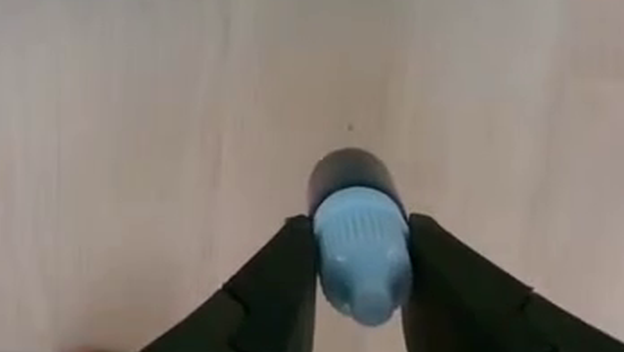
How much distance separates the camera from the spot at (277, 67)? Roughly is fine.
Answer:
17 cm
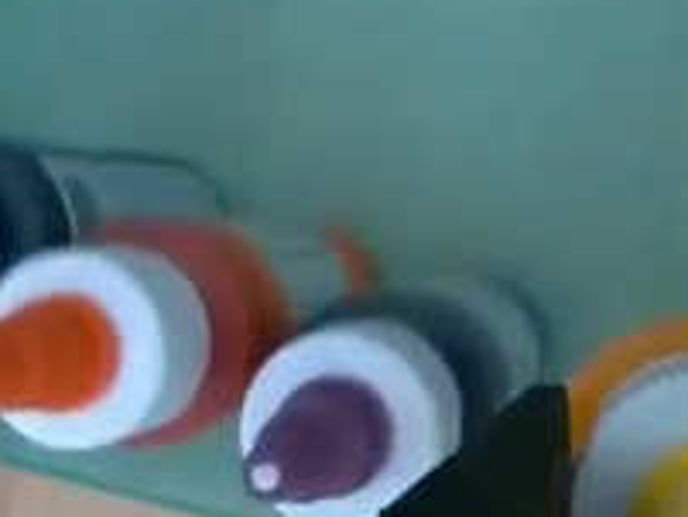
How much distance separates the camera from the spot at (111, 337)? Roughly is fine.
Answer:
16 cm
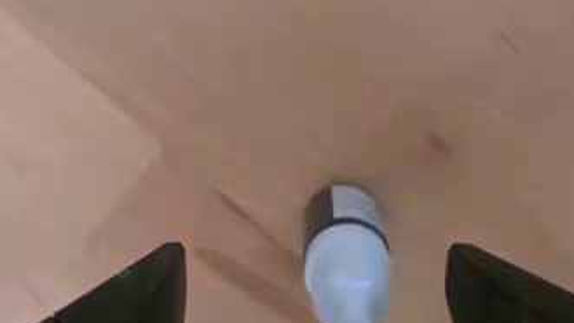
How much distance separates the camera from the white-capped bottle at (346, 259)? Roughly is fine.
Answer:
12 cm
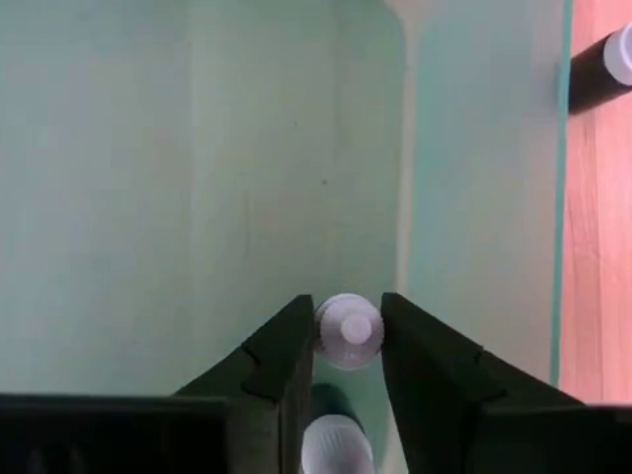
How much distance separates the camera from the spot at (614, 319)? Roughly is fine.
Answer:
16 cm
